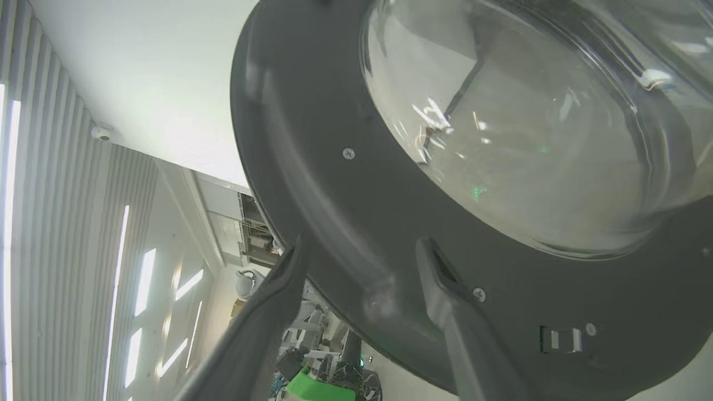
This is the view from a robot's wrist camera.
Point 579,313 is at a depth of 0.130 m.
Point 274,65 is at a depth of 0.146 m.
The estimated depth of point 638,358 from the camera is 0.122 m.
